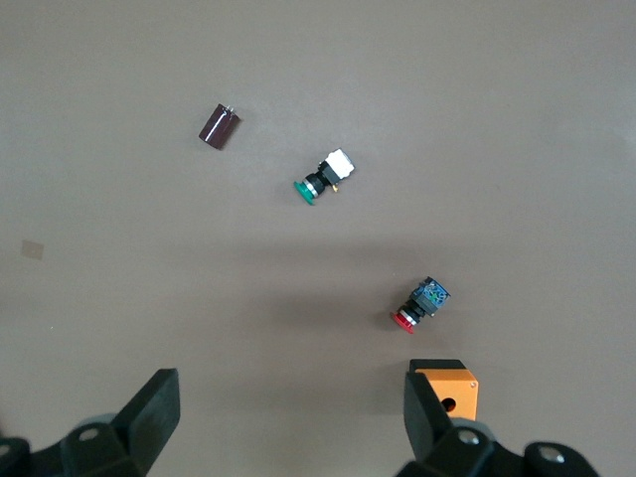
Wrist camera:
How far should the jaws open to grab the dark little cylinder at (224,121)? Answer: 3.1 cm
Give the true size of the dark little cylinder at (224,121) along its longest axis. Answer: 5.4 cm
Please tell me the depth of the dark little cylinder at (224,121) as seen from the camera. Answer: 48.9 cm
